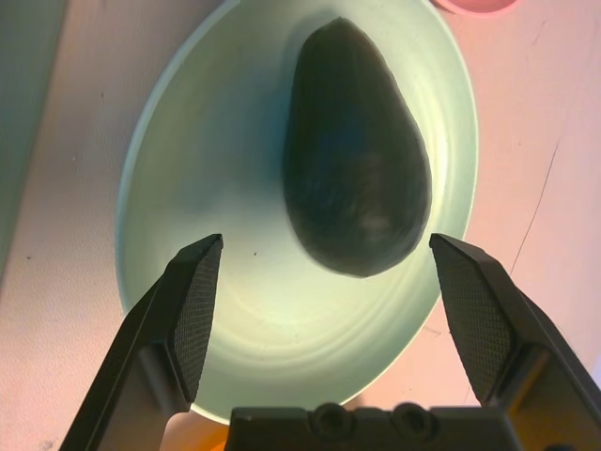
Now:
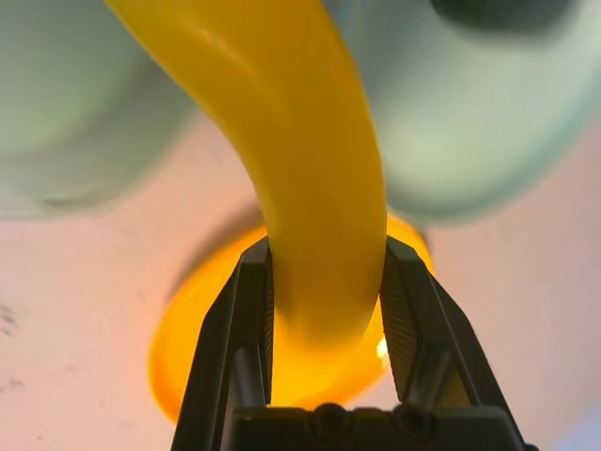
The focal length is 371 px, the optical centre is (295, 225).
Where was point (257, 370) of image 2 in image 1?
on the gripper
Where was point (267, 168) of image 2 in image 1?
out of view
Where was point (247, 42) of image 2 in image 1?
out of view
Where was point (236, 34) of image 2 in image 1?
out of view
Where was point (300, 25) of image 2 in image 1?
out of view
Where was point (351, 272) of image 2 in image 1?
out of view
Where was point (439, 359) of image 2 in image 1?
on the gripper
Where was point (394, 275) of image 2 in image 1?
on the gripper
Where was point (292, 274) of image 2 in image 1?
out of view
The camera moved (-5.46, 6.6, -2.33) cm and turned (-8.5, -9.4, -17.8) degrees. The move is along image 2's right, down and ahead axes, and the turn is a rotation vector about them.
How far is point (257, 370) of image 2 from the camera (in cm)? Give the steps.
In image 1: it moves with the camera, so can't triangulate
Estimated depth: about 8.1 cm
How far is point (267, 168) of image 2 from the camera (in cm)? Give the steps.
In image 1: out of view, so can't triangulate
Estimated depth: about 9.2 cm
